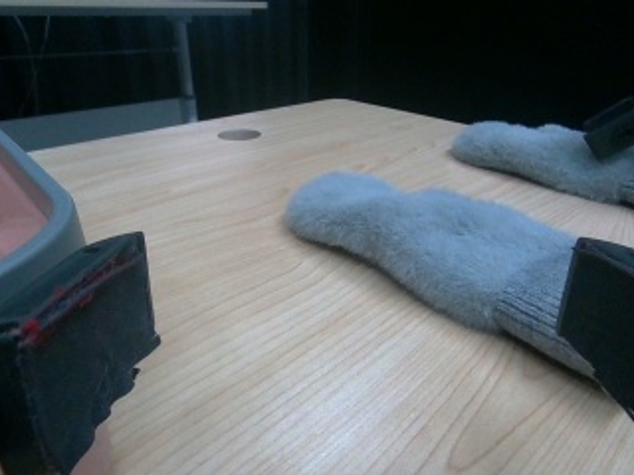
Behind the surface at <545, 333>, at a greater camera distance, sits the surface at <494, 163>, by twenty-three centimetres.
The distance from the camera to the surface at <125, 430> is fifteen centimetres.
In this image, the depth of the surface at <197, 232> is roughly twenty-nine centimetres.
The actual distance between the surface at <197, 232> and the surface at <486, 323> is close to nineteen centimetres.
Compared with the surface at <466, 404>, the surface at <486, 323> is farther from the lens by three centimetres.
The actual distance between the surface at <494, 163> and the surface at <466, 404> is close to twenty-nine centimetres.
